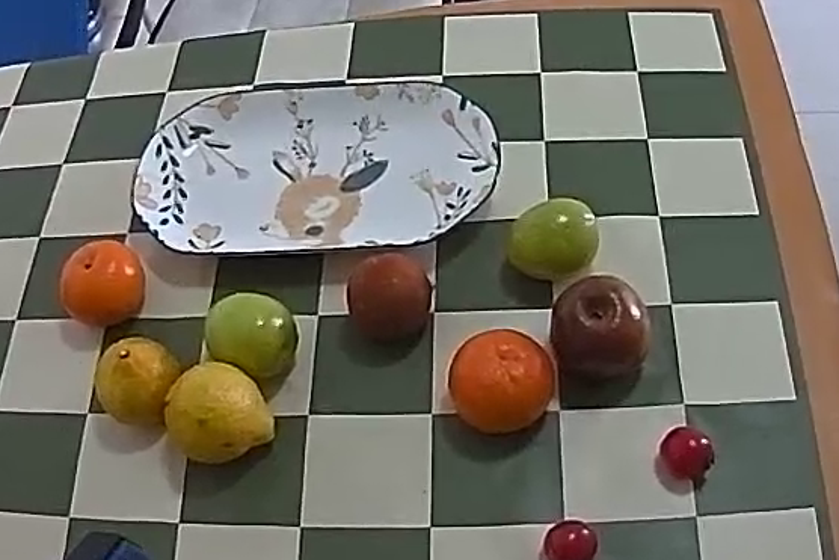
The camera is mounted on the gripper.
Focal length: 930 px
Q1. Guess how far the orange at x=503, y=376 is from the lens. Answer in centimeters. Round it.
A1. 54 centimeters, roughly.

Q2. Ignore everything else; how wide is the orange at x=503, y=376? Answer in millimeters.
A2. Looks like 63 millimeters.

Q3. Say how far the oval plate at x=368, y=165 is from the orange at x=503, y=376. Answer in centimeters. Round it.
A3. approx 22 centimeters

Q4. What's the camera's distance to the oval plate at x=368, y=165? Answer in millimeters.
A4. Estimated at 679 millimeters.

